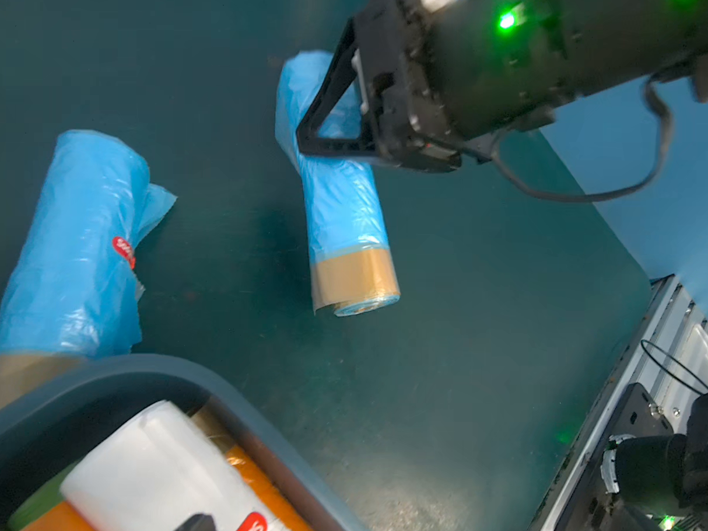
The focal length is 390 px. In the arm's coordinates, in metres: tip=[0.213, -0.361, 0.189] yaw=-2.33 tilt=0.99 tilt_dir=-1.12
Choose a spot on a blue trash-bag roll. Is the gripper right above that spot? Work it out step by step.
Blue trash-bag roll: at (68, 320)
Spot straight below the gripper: (295, 500)
Error right in the image ≈ -0.111 m
Error up in the image ≈ 0.073 m
Image right, in the arm's axes = (cos(yaw), sin(yaw)) = (cos(-2.33), sin(-2.33)) = (-0.688, -0.725)
Image up, in the arm's axes = (-sin(yaw), cos(yaw)) = (0.725, -0.688)
Move = error right × image right + error up × image up = -0.111 × (-0.688, -0.725) + 0.073 × (0.725, -0.688) = (0.129, 0.030) m
New position = tip + move = (0.213, -0.361) + (0.129, 0.030) = (0.342, -0.331) m
Distance to move = √(0.129² + 0.030²) = 0.132 m
Lined up (within 0.02 m)? 0.132 ≥ 0.02, so no
